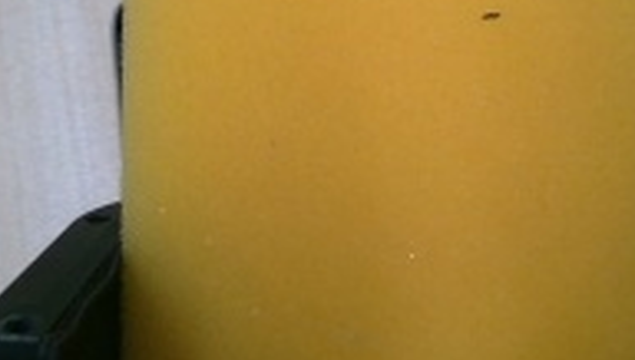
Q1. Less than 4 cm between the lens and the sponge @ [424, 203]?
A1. No

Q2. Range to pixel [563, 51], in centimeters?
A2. Roughly 6.9 cm from the viewpoint.

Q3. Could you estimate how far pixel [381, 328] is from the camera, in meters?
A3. Its depth is about 0.069 m.

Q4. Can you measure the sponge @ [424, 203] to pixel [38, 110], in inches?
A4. Roughly 5.1 in.

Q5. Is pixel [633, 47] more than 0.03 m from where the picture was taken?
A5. Yes

